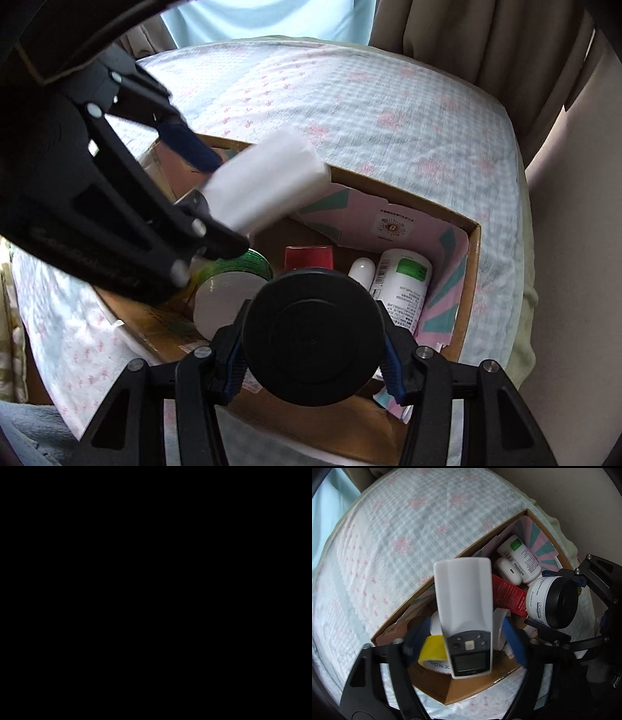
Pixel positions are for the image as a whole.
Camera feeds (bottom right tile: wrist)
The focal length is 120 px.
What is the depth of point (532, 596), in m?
0.111
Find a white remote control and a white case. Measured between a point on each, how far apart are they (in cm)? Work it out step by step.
White remote control: pixel (465, 604), depth ~ 10.1 cm
White case: pixel (507, 570), depth ~ 18.7 cm
Offset across the image ~ 8.0 cm
Depth offset = 18.7 - 10.1 = 8.6 cm
Distance = sqrt(offset across the image**2 + depth offset**2) = sqrt(8.0**2 + 8.6**2) = 11.7 cm
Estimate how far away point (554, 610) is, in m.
0.082
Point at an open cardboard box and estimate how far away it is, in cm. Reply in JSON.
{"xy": [482, 540], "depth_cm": 13.2}
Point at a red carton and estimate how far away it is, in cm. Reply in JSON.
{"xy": [507, 594], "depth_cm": 18.7}
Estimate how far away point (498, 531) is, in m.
0.137
